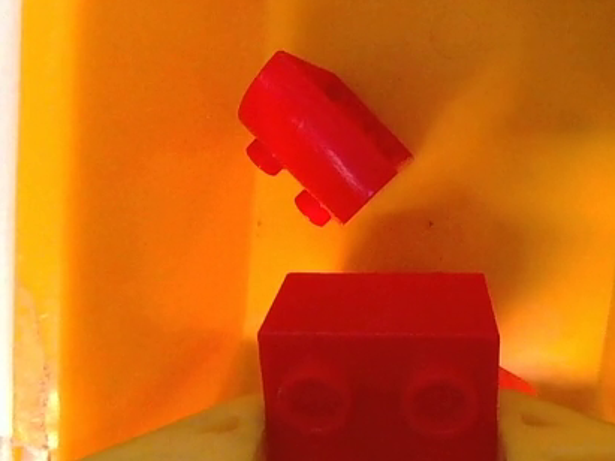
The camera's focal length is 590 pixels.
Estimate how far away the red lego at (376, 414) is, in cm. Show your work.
True span ≈ 3.2 cm
Edge pixels: (265, 414), (497, 414)
Span in the image = 497 - 265 = 232 px
Distance from the camera = focal length * true span / span in the image = 590 * 3.2 / 232 = 8.1 cm
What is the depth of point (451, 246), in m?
0.15
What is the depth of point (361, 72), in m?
0.15
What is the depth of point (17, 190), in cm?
8.6
